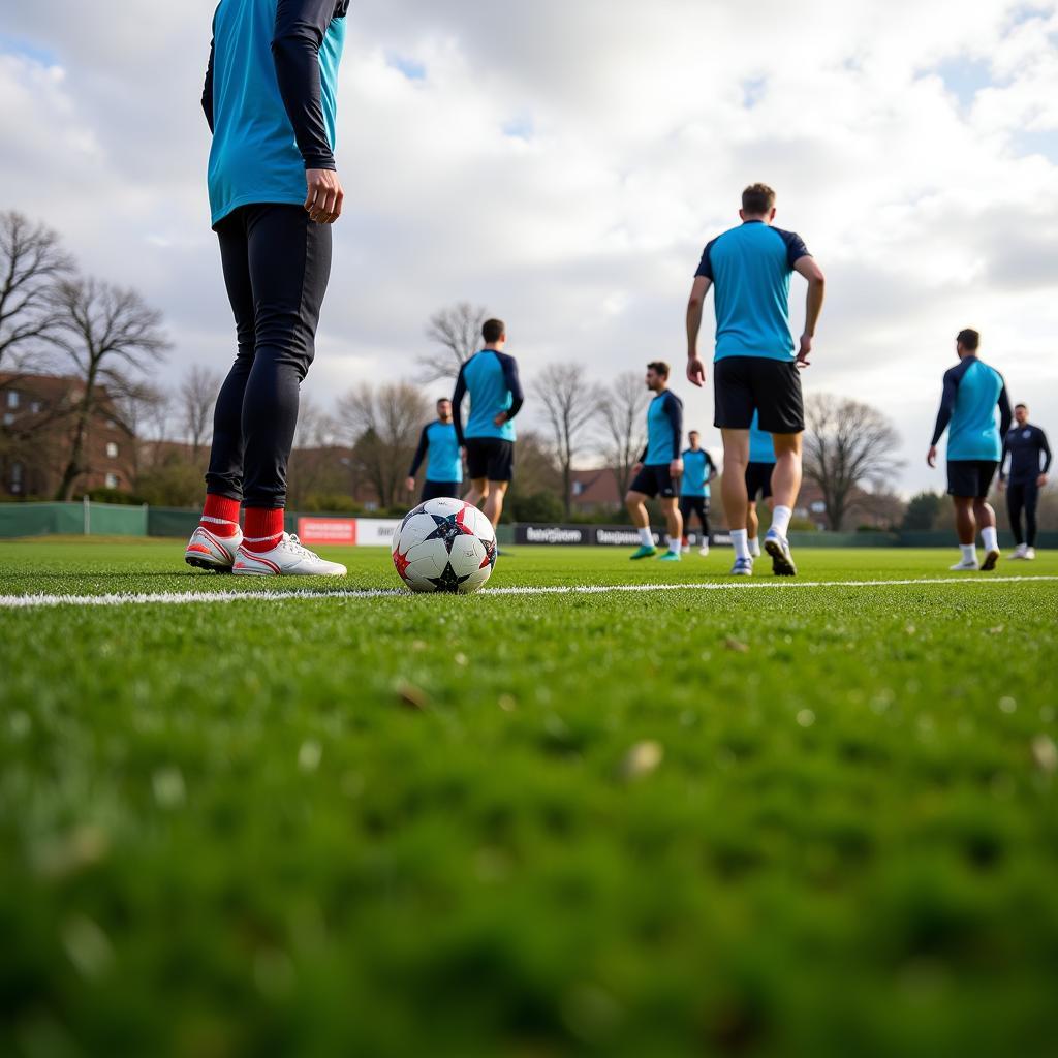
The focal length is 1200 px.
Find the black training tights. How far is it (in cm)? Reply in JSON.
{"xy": [267, 345], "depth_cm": 292.6}
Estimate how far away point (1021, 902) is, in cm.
145.5
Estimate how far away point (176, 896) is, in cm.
142.9
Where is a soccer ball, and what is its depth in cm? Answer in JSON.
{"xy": [444, 547], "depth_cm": 289.3}
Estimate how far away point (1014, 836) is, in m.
1.518
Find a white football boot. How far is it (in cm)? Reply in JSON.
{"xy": [284, 561], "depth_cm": 299.4}
